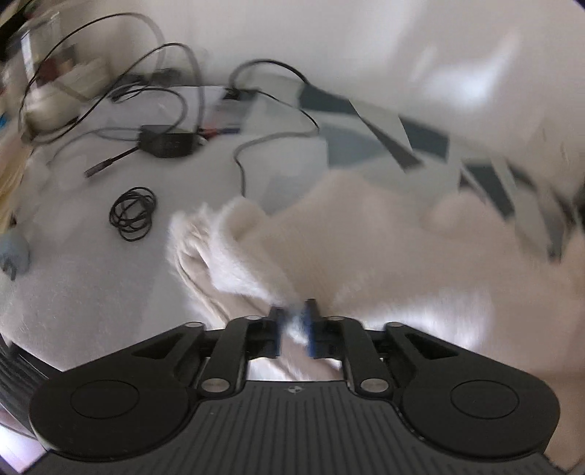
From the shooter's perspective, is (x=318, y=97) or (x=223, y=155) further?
(x=318, y=97)

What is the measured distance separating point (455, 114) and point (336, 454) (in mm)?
569

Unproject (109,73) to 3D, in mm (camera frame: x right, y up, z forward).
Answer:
(-391, 352, 398)

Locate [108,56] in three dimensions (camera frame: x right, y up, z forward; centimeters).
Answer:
(-39.3, 38.7, 37.4)

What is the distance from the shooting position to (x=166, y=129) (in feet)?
0.978

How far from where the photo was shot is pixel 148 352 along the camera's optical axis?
0.073m

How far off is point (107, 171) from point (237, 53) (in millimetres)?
321

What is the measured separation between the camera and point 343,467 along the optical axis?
36 mm

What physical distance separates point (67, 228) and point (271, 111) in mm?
320

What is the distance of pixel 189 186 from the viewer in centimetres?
26.8

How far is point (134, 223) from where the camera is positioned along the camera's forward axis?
0.217m

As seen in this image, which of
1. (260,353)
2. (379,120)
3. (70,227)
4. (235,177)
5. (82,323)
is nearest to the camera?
(260,353)

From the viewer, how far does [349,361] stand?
7.1cm

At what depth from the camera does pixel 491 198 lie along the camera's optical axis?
352 millimetres

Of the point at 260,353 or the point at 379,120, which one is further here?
the point at 379,120

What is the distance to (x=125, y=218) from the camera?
0.216m

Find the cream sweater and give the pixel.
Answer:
(365, 249)

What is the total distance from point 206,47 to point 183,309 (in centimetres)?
46.2
